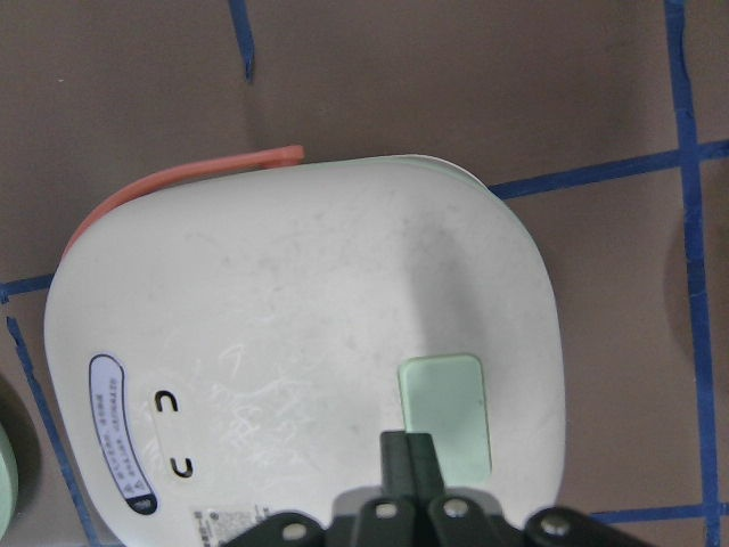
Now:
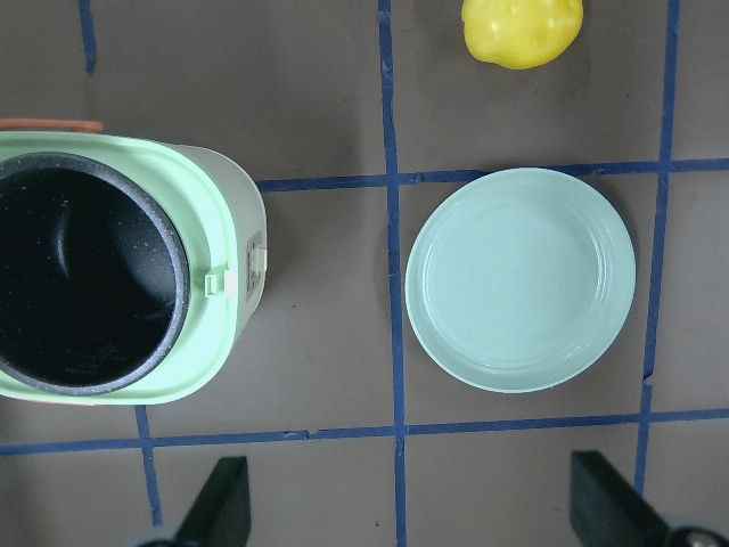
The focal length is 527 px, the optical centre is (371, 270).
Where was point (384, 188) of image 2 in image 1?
[676, 170]
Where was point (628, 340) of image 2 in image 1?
out of view
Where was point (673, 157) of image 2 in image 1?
out of view
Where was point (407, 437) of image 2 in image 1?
[722, 518]
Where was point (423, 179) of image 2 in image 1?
out of view
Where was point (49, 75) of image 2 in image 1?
[201, 92]
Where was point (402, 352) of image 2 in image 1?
[713, 403]
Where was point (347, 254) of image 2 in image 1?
[623, 273]
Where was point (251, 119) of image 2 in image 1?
[469, 101]
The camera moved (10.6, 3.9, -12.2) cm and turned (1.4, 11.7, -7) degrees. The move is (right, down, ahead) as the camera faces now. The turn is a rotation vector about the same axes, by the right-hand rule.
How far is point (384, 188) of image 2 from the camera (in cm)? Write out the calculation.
Match in image 1: (676, 170)
Lens distortion: small
Without the rotation = (676, 170) rotated by (-1.4, -11.7, 7) degrees = (553, 220)
Parallax in x = 553 − 384 = 169 px
Pixels from centre = 553 − 371 = 182 px
Depth = (focal length × move right − pixels from centre × move ahead) / parallax = (527 × 10.6 − 182 × (-12.2)) / 169 = (5586.2 − (-2220.4)) / 169 = 7806.6 / 169 = 46.2 cm
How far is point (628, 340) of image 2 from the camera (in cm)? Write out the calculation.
Match in image 1: out of view, so can't triangulate
Estimated depth ≈ 49.3 cm
